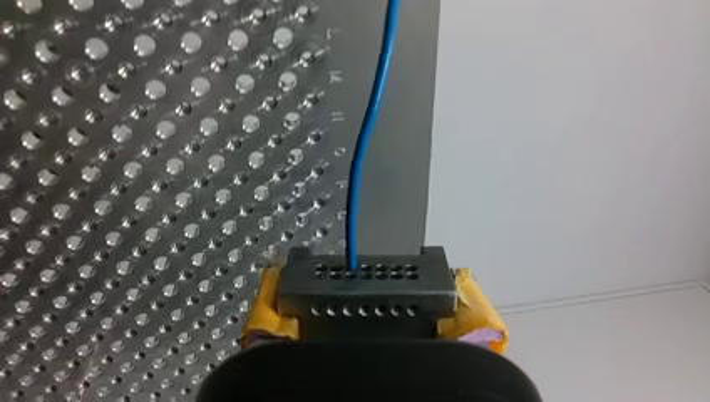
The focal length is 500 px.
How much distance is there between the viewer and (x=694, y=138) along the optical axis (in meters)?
1.12

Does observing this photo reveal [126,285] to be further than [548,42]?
No

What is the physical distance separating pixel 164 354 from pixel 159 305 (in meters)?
0.04

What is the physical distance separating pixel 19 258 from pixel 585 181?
1.11 meters

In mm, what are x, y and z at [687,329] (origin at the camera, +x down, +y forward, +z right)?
(277, 1232, 804)

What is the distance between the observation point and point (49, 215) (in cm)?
25.7

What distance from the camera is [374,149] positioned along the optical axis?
26.6 cm

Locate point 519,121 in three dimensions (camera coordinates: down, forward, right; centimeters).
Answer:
(-19.0, 102.0, 32.8)

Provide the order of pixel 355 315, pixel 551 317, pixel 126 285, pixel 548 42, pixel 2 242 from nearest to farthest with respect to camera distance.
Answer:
1. pixel 355 315
2. pixel 2 242
3. pixel 126 285
4. pixel 548 42
5. pixel 551 317

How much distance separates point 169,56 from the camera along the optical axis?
8.84 inches

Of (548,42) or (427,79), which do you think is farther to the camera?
(548,42)

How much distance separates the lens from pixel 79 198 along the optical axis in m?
0.26

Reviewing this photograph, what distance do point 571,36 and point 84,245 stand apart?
93.1cm

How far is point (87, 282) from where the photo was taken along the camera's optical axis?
0.929ft

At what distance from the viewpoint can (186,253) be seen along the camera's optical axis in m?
0.28

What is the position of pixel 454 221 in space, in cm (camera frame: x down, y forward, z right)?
(1.5, 113.4, 21.9)

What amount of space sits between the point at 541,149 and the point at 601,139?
13.5 centimetres

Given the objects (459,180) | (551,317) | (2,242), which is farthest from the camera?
(551,317)

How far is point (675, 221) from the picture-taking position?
1244 mm

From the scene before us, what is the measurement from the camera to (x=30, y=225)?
259 mm

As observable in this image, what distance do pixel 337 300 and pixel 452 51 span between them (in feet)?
2.88

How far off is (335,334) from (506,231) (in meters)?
1.11

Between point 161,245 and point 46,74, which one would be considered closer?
point 46,74
